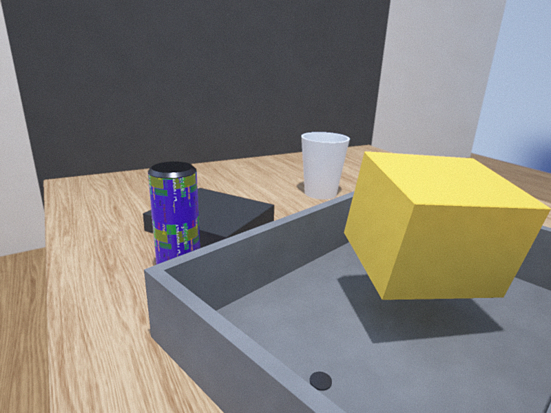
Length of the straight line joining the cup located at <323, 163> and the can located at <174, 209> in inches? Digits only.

13.6

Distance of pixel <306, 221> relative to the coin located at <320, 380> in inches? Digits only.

7.7

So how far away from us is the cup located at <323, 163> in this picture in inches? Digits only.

27.3

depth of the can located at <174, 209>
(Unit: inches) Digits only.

16.6

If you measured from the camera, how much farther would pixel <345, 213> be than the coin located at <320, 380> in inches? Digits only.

8.2

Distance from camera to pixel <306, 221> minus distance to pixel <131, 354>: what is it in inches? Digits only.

4.9

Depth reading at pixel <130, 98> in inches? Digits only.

31.5

